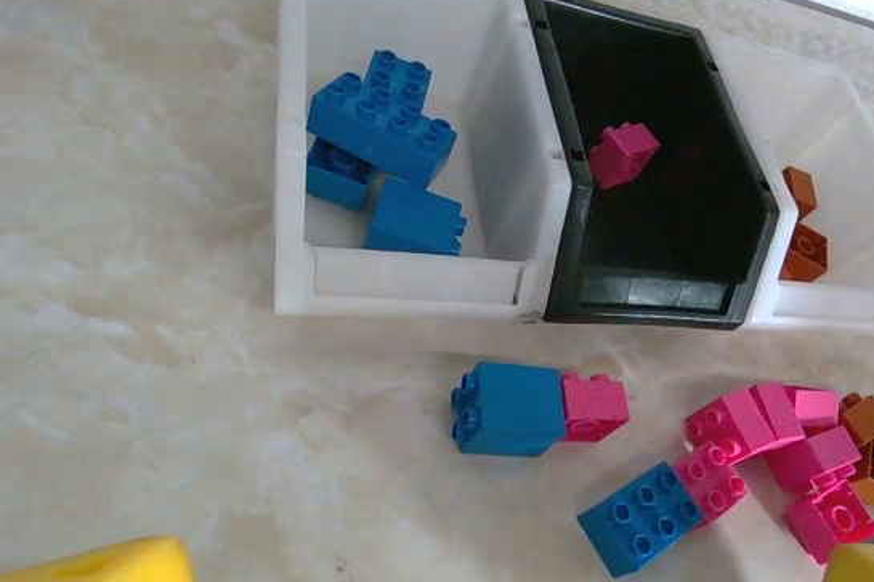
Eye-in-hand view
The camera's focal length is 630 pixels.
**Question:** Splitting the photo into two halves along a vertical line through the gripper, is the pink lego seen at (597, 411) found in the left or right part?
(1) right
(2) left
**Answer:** (1)

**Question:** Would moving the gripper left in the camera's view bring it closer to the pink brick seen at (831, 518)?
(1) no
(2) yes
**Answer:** (1)

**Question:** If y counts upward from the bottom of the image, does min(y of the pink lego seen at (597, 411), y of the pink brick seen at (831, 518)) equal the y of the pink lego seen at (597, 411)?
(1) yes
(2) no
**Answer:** (2)

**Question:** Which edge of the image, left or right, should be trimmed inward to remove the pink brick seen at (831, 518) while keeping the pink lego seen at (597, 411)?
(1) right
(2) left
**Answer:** (1)

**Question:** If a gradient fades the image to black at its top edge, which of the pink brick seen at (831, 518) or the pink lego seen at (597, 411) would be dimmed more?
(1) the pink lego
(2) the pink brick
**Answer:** (1)

